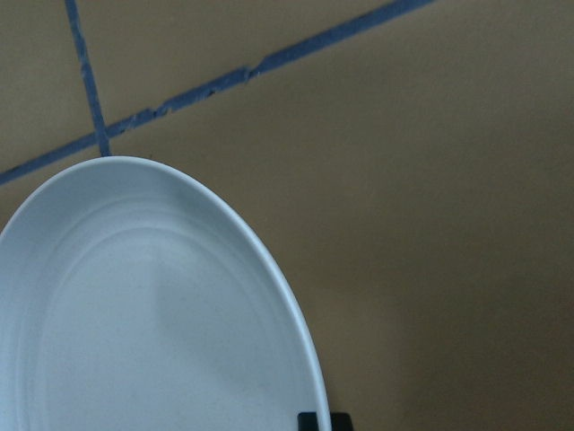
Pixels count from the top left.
Prompt: Give me the depth of the spot at <118, 415>. (in millimeters)
Response: 197 millimeters

Prompt: How far away does the spot at <443, 85> sit from the point where this was shot? (in millimeters)
Response: 248 millimeters

Prompt: please estimate depth for the spot at <530, 116>
(in millimeters)
Response: 233 millimeters

Prompt: Which is nearer to us in this shot, the spot at <153, 48> or the spot at <30, 271>?
Response: The spot at <30, 271>

